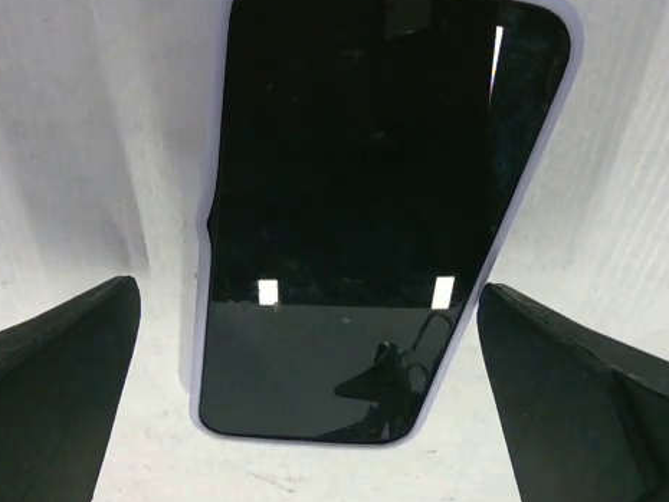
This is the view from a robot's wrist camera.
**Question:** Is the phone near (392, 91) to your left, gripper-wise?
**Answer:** No

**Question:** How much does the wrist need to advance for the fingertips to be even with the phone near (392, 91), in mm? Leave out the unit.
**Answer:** 13

